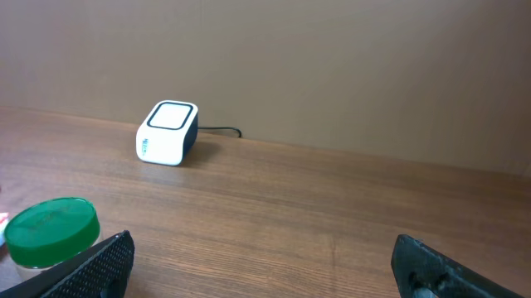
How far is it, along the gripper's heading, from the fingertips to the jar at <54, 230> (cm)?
10.2
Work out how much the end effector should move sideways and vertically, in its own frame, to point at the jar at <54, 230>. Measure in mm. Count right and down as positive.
[-176, 85]
